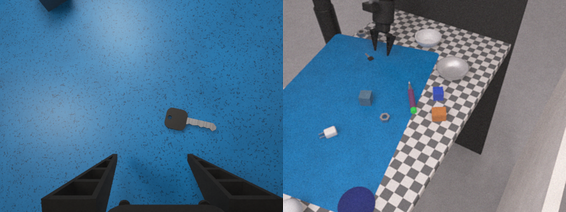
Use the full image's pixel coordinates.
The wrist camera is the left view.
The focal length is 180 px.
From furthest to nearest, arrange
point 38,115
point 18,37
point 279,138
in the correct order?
point 18,37
point 38,115
point 279,138

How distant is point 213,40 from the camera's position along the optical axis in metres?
0.19

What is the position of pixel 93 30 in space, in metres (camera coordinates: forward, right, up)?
(0.211, -0.055, 0.088)

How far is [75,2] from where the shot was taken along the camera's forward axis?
0.22 meters

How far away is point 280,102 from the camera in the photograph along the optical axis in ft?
0.57

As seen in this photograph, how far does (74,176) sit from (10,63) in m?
0.15

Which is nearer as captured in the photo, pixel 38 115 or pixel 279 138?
pixel 279 138

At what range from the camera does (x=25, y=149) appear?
0.19 meters

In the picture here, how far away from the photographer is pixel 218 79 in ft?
0.60

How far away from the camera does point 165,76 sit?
0.19 metres

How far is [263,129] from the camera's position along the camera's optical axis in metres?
0.17

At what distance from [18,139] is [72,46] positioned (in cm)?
11.6

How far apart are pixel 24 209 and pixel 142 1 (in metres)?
0.25

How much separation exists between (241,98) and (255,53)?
5.1 cm

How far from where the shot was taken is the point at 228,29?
0.638 ft

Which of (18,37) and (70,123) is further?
(18,37)

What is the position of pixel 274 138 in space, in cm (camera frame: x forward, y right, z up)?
(16.6, 12.1, -3.0)
